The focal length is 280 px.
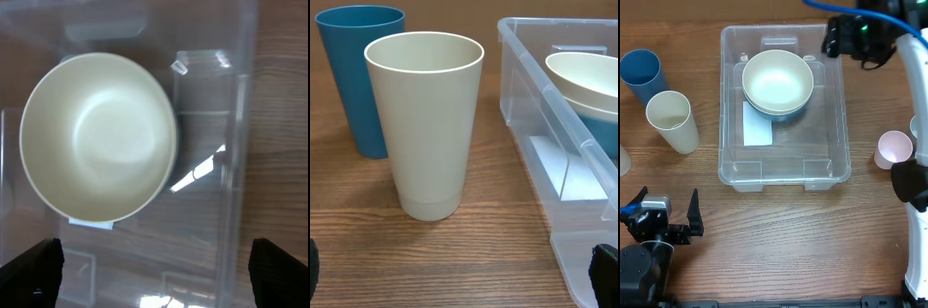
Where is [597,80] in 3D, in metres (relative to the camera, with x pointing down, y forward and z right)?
(-0.111, 0.426, 0.204)

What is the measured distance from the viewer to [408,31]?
53.5 cm

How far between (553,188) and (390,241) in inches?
6.46

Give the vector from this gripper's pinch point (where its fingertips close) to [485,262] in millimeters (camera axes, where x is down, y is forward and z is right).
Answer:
(66, 161, 23)

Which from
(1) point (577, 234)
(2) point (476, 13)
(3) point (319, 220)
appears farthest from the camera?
(2) point (476, 13)

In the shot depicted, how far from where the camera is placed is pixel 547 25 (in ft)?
1.373

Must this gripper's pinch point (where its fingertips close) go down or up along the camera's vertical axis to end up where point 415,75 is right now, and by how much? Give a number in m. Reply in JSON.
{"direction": "up", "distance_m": 0.084}

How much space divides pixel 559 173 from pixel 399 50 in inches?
6.96

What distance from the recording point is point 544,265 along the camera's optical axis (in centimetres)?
25.5

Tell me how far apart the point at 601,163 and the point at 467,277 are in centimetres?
15.0

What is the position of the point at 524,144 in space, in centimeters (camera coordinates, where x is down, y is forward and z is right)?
(-1.3, 36.0, 7.7)

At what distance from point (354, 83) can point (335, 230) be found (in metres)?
0.152

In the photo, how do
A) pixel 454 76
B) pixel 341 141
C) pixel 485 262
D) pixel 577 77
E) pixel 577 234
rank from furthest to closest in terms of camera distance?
pixel 577 77
pixel 341 141
pixel 485 262
pixel 577 234
pixel 454 76

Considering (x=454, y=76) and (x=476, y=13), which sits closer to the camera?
(x=454, y=76)

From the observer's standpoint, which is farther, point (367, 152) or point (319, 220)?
point (367, 152)

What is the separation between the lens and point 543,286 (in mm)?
240

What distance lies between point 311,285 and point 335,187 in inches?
9.82

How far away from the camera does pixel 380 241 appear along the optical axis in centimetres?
26.7

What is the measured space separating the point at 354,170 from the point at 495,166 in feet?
0.585

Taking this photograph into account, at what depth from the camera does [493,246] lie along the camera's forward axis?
0.269 metres

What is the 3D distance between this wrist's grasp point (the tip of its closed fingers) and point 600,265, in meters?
0.048

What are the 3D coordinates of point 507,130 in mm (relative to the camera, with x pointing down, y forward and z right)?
(-36, 426, 65)

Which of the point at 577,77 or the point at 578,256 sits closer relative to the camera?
the point at 578,256

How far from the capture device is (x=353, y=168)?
1.130 feet

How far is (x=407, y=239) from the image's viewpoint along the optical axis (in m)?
0.271

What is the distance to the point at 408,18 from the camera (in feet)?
1.707

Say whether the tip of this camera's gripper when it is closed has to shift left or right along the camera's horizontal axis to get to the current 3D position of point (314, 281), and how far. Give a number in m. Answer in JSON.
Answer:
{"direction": "left", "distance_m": 0.048}
